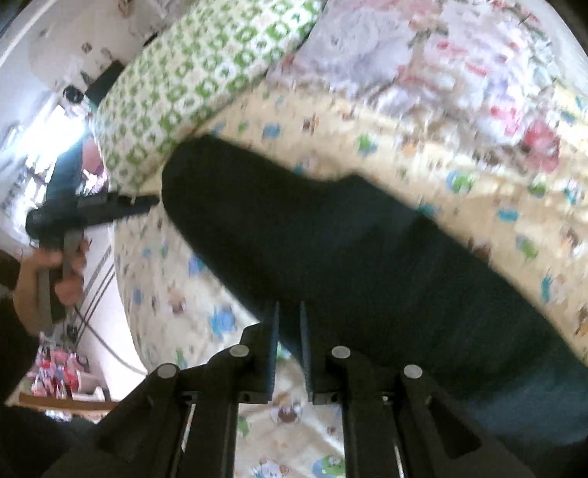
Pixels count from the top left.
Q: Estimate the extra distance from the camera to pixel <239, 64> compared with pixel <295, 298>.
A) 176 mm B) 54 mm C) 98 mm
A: A) 176 mm
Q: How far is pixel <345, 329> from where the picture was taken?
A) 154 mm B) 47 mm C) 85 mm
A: A) 154 mm
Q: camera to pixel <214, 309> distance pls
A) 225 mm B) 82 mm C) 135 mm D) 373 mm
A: A) 225 mm
